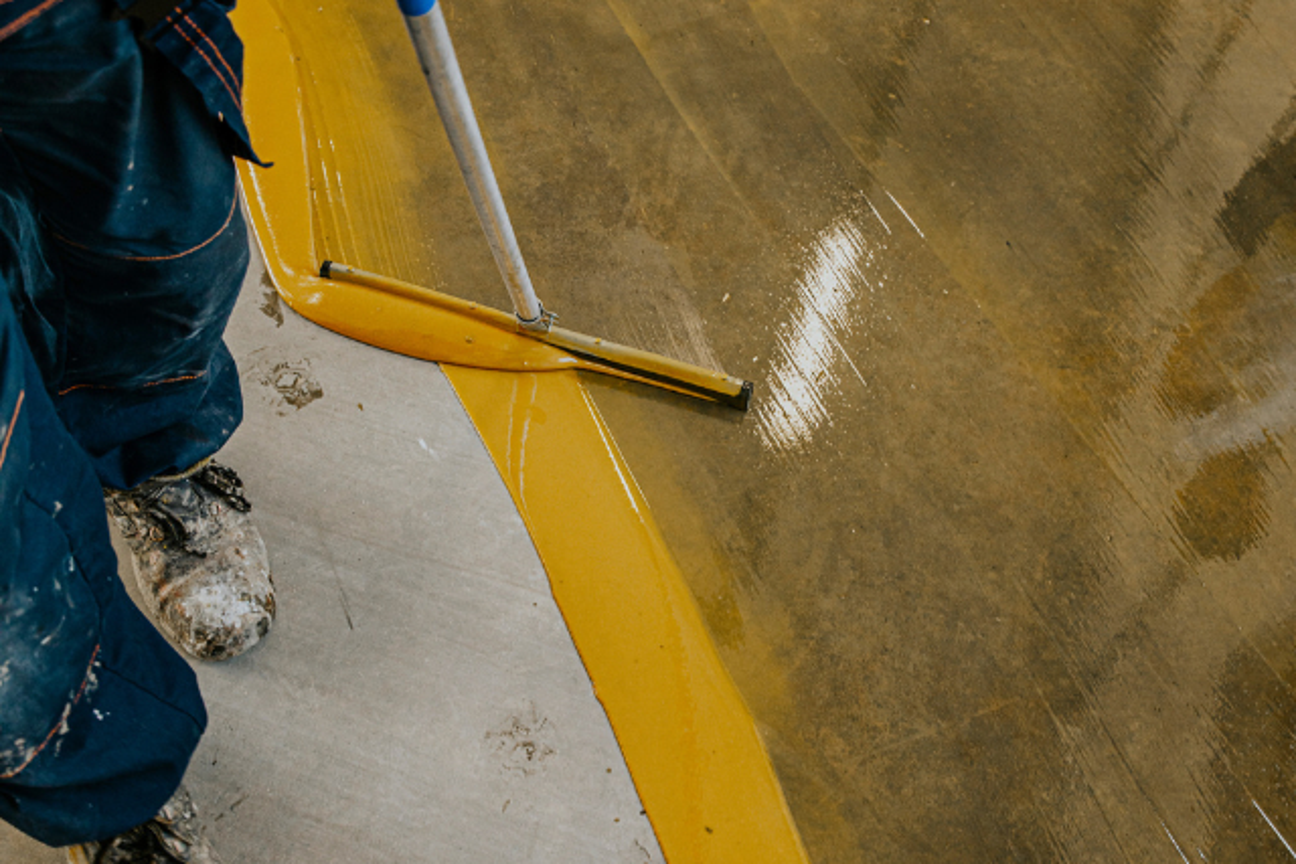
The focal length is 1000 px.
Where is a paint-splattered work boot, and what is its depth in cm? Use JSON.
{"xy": [199, 559], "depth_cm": 89.6}
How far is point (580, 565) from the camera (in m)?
0.940
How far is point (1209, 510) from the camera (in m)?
0.983
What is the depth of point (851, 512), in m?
0.984
